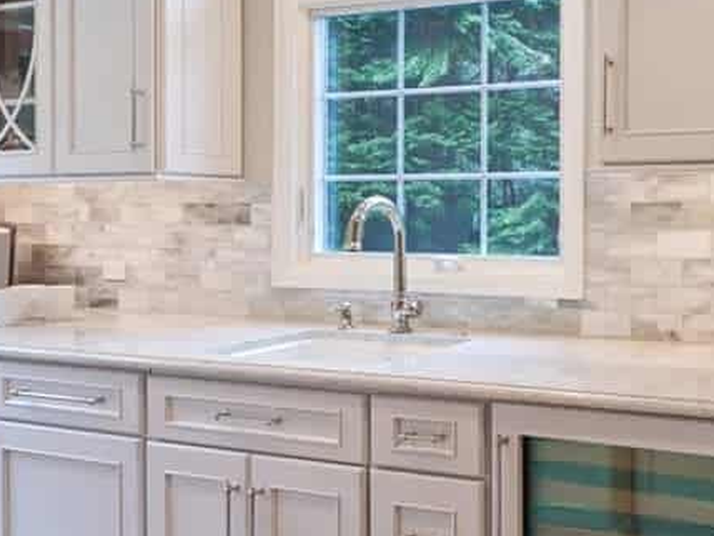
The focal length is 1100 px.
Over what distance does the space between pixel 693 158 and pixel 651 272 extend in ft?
1.86

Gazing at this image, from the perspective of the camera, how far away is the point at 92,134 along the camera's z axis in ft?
11.1

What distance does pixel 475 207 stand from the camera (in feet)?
10.8

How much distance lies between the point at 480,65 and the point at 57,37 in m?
1.32

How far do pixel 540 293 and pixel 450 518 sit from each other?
885mm

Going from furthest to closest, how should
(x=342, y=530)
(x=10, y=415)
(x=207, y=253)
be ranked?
1. (x=207, y=253)
2. (x=10, y=415)
3. (x=342, y=530)

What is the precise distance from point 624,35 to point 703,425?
3.04ft

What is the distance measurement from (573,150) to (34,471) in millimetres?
1720

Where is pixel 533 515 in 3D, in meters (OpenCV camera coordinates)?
(0.38, 0.52, 2.39)

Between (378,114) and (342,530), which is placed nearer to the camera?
(342,530)

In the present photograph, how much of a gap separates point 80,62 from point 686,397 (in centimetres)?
212

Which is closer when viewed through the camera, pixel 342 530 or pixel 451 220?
pixel 342 530

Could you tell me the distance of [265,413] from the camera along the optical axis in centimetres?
267

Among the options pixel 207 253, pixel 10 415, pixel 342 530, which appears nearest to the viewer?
pixel 342 530

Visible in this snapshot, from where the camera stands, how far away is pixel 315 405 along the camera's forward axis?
2589 millimetres

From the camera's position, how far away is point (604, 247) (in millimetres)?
3043

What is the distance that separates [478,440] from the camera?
7.91 ft

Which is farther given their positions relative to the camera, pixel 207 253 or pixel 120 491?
pixel 207 253

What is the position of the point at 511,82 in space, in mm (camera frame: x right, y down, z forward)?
(459, -552, 3218)

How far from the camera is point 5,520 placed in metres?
3.09

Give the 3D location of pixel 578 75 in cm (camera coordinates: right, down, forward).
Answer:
(62, -54, 304)

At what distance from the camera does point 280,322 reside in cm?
355

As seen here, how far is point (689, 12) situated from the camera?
2454 mm
